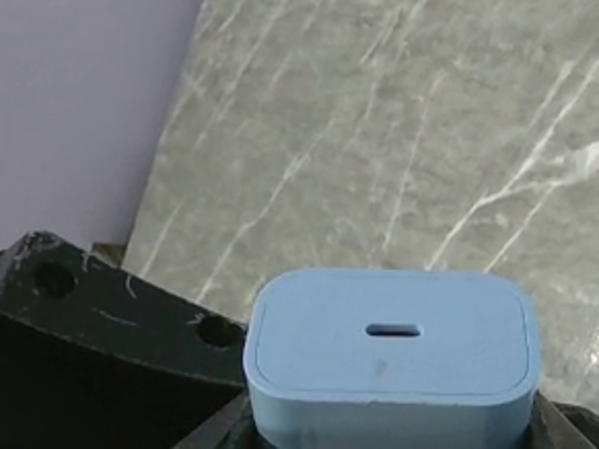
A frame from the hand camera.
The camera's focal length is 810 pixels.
Range to pixel (336, 274) (inches)? -> 5.1 in
Tell me the distance from the viewpoint to pixel (280, 437). In inches, please. -> 4.6 in
How far is pixel (392, 361) from where the picture was taken (inches)? -> 4.5 in
I want to know how far pixel (7, 353) is from the camera. In inches, please. -> 6.2 in
Out of pixel (591, 161) and pixel (68, 219), which is closer in? -> pixel (591, 161)
i need the depth for pixel (202, 433)
In inches, please. -> 4.8 in
